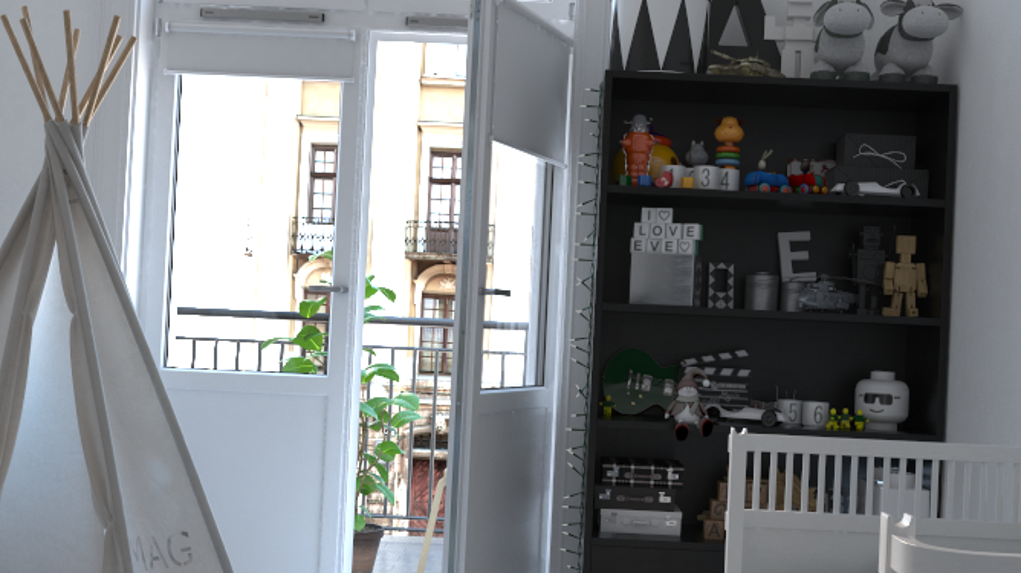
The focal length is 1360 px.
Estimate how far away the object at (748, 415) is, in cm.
360.0
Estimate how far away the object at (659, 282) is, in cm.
360.5
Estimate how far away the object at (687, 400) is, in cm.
348.6
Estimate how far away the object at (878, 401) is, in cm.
363.8
